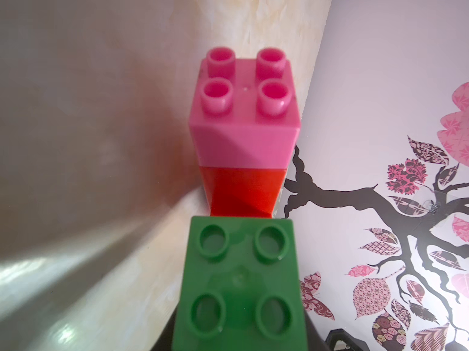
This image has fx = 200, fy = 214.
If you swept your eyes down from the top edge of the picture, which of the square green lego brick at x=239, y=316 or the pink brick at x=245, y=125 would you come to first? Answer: The pink brick
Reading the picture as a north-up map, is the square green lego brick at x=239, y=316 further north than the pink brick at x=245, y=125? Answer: No
